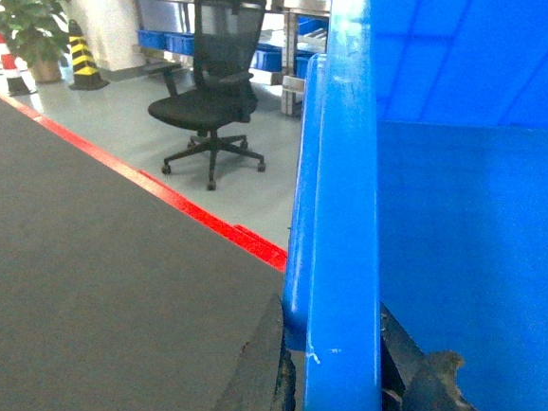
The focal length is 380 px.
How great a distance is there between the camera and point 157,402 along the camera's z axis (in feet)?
1.183

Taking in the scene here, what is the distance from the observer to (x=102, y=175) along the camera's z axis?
765 mm

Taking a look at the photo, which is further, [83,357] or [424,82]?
[83,357]

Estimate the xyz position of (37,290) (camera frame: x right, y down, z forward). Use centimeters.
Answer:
(-29.6, 10.7, 49.3)

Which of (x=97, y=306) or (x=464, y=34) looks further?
(x=97, y=306)

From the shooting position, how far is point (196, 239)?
57.8 cm

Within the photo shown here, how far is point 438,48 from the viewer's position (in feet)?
0.808

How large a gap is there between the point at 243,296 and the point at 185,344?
91mm

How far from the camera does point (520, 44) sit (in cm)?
24.1

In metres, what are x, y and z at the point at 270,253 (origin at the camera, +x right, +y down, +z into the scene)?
(-0.004, 0.069, 0.548)

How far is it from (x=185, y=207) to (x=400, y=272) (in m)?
0.518

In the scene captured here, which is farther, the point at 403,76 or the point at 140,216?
the point at 140,216

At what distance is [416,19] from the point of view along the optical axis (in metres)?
0.232

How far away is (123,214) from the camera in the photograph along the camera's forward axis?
0.644 meters

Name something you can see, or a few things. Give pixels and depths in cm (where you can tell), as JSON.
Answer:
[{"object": "dark mat", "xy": [96, 268], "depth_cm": 52.8}, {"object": "striped cone", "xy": [82, 56]}, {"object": "black office chair", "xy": [214, 89]}, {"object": "plant", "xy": [28, 19]}]

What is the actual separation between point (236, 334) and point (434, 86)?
0.318m

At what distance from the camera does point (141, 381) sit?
0.379 metres

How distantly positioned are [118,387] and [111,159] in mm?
555
